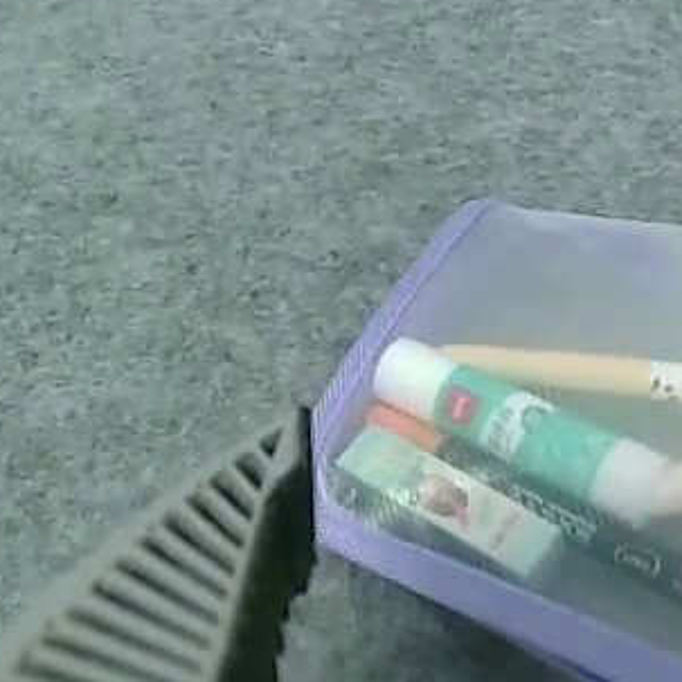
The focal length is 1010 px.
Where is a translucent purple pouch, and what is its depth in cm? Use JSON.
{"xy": [660, 334], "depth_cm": 30.3}
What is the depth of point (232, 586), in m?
0.096
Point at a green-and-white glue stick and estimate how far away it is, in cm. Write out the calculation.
Location: (581, 458)
Endpoints: (377, 364), (661, 495)
Apparent size = √((661 − 377)² + (495 − 364)²) = 313 px
Physical size ≈ 8.2 cm
Distance = focal length × physical size / apparent size = 1010 × 8.2 / 313 = 26.5 cm
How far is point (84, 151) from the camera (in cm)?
36.2
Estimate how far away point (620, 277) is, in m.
0.323
